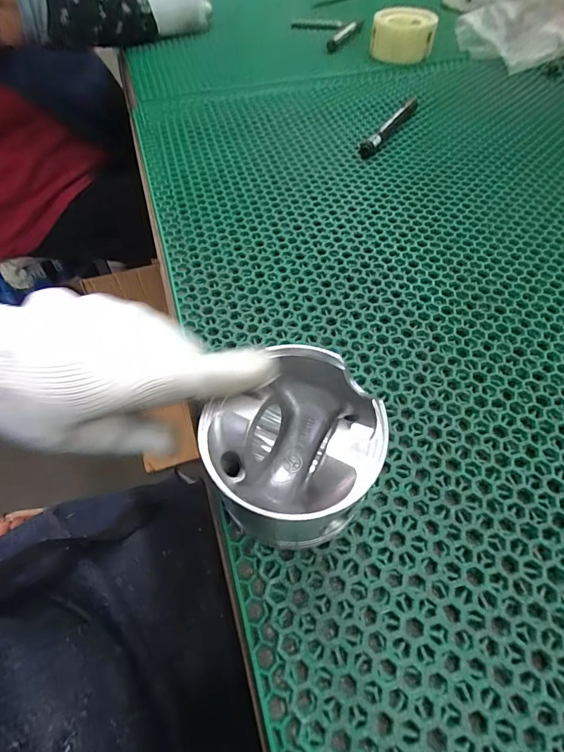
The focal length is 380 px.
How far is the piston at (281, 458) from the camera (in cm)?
20.2
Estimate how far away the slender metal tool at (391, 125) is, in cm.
46.8
